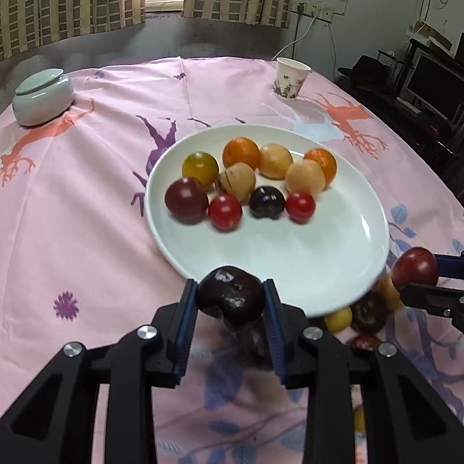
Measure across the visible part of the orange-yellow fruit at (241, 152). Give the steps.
Physical size ≈ 4.1 cm
Edges: (223, 151), (260, 154)
Size in the image = √((260 − 223)² + (154 − 151)²) = 37 px
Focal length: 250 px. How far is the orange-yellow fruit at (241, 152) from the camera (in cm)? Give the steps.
Distance = focal length × physical size ÷ size in the image = 250 × 4.1 ÷ 37 = 27.7 cm
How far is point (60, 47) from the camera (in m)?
0.70
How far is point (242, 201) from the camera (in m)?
0.26
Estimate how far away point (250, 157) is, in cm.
26.4
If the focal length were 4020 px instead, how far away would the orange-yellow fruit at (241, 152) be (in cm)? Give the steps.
Distance = focal length × physical size ÷ size in the image = 4020 × 4.1 ÷ 37 = 445.5 cm
